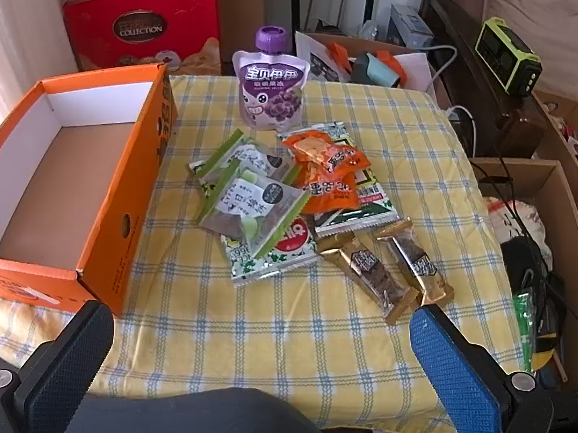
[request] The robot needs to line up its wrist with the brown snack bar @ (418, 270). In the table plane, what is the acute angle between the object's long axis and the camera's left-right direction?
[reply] ~69°
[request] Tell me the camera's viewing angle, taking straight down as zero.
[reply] ~36°
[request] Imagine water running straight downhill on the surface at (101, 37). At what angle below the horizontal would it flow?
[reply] ~89°
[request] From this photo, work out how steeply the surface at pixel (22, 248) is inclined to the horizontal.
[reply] ~1°
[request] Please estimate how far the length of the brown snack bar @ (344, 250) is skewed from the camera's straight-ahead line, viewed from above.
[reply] ~46°
